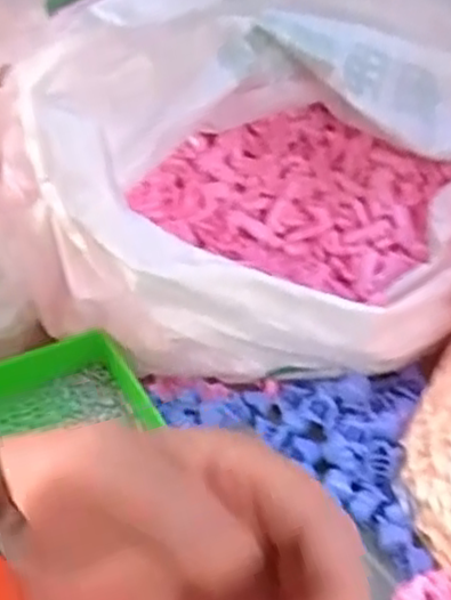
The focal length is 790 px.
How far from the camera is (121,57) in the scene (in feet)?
1.855

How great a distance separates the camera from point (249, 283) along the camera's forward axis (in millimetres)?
449

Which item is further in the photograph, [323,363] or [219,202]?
[219,202]

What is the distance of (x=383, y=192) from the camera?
1.989ft

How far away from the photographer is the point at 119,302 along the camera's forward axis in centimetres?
48.0

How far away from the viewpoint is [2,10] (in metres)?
0.667

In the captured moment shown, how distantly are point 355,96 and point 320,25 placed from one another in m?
0.055

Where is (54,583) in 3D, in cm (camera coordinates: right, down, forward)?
(-5.4, 9.0, 24.4)

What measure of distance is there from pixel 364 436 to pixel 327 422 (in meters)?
0.027

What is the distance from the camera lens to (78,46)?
0.539 metres

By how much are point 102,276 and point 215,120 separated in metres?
0.202

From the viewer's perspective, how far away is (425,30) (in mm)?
594

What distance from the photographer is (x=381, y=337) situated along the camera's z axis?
1.533 feet

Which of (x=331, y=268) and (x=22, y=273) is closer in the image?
(x=22, y=273)

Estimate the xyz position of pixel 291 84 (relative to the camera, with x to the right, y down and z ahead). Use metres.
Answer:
(0.050, -0.162, 0.610)

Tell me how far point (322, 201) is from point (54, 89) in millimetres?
222

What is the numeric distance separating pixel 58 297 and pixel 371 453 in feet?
0.706

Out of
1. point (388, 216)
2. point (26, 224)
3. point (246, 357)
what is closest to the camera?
point (246, 357)

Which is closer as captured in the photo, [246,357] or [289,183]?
[246,357]

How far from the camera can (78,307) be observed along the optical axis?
1.617ft

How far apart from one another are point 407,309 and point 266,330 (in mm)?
84

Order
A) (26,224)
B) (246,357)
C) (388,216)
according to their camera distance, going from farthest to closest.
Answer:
(388,216) > (26,224) > (246,357)

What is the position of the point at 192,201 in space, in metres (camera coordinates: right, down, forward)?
(-0.026, -0.077, 0.632)
